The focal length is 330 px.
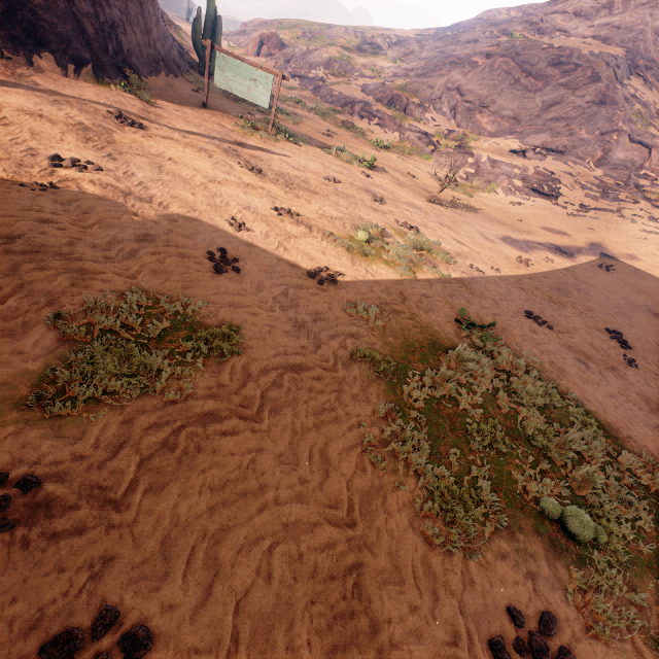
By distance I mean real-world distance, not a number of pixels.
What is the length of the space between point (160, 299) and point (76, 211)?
2505 millimetres

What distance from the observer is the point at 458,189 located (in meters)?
18.9

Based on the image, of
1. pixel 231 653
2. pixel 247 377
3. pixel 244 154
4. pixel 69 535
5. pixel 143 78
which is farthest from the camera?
pixel 143 78

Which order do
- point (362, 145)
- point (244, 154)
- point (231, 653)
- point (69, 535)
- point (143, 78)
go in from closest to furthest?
point (231, 653) → point (69, 535) → point (244, 154) → point (143, 78) → point (362, 145)

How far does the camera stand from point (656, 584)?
388cm

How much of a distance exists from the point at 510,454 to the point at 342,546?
2929 millimetres

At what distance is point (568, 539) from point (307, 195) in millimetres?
9570

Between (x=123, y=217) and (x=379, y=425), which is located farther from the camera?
(x=123, y=217)

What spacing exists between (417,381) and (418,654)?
3.11 metres

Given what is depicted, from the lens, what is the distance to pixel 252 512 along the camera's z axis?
2.95 metres

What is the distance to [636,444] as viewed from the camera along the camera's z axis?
593 cm

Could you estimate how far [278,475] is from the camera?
128 inches

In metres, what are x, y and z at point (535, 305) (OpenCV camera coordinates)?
(5.84, -0.68, 9.32)

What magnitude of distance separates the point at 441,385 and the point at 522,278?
7.64 m

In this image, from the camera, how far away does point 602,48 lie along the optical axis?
2711 centimetres

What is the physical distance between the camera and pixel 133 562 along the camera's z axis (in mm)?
2416

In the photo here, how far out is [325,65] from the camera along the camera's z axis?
34281mm

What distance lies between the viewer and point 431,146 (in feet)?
76.7

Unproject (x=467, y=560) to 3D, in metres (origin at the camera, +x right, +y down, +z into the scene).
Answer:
(1.39, 2.32, 3.30)

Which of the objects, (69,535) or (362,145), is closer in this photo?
(69,535)

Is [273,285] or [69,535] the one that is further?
[273,285]

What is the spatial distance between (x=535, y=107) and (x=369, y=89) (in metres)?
13.9

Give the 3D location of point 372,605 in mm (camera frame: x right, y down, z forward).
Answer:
(354, 2288, 2727)
